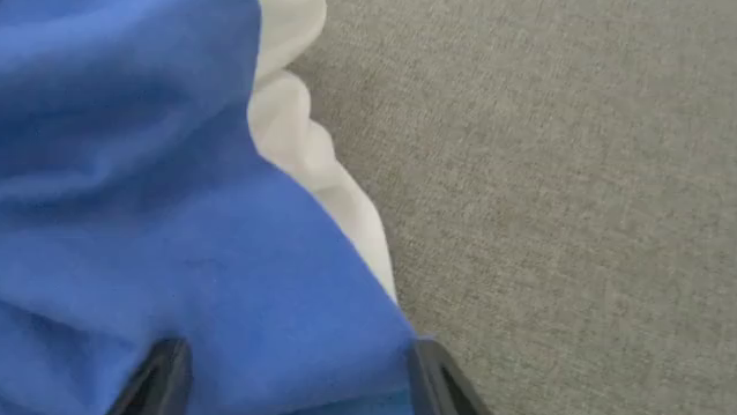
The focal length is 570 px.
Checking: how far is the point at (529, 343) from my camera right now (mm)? I'd say 167 mm.
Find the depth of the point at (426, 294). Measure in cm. Around 17.3 cm.
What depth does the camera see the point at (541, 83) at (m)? I'd estimate 0.230 m.
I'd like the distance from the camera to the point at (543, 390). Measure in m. 0.160 m.
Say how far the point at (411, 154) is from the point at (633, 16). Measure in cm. Somewhere around 12.6 cm.
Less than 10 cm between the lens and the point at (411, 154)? no
